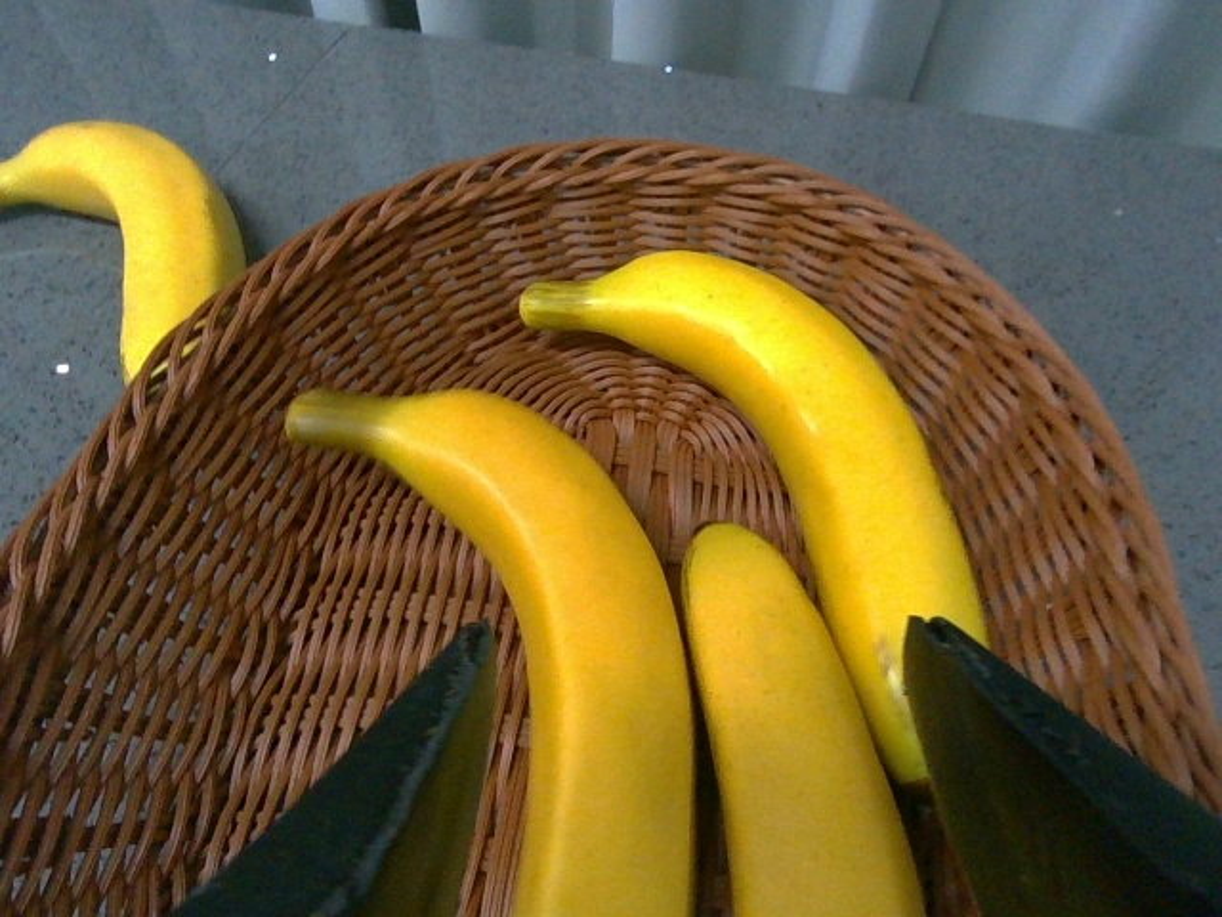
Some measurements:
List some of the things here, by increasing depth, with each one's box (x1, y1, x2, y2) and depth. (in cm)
yellow banana: [286, 390, 695, 917]; 15.4 cm
yellow banana: [682, 523, 924, 917]; 15.7 cm
yellow banana: [519, 250, 985, 783]; 19.8 cm
brown wicker basket: [0, 139, 1222, 915]; 19.9 cm
yellow banana: [0, 120, 246, 380]; 26.7 cm

